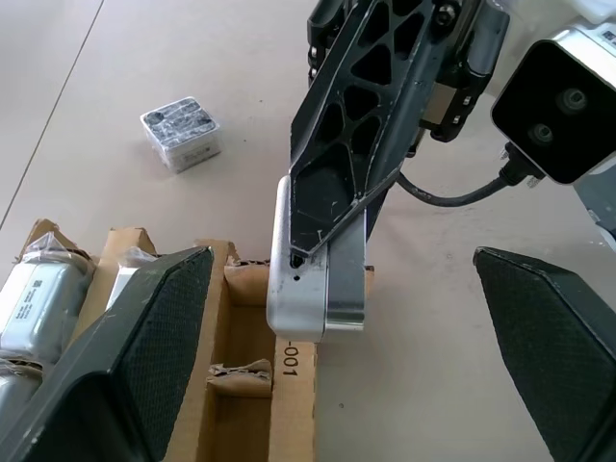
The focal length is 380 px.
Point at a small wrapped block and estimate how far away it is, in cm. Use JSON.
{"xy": [180, 132], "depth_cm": 24.9}
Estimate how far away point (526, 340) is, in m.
0.08
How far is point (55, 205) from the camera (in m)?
0.23
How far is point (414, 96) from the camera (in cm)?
9.5
